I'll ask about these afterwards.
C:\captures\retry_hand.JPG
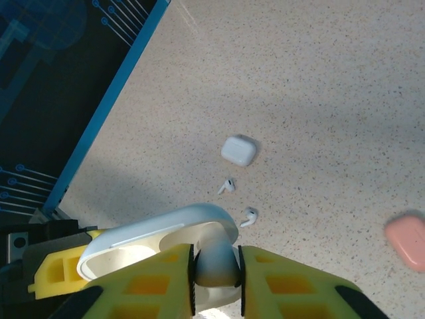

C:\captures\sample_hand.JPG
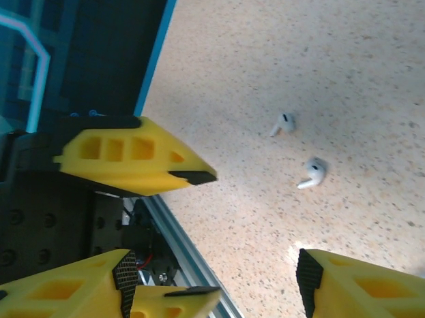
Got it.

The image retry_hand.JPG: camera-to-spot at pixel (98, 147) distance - 655 mm
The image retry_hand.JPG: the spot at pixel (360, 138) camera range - 377 mm
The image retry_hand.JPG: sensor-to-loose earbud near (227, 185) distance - 435 mm
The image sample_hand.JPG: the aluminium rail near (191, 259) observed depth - 399 mm
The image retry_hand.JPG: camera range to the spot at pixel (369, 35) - 425 mm
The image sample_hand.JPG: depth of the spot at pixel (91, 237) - 138 mm
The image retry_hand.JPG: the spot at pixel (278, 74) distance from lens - 480 mm
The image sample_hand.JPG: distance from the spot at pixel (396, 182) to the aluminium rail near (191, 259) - 294 mm
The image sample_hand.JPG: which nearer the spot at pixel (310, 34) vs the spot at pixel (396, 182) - the spot at pixel (396, 182)
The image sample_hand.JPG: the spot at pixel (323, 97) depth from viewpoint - 264 mm
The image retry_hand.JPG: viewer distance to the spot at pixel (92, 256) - 91 mm
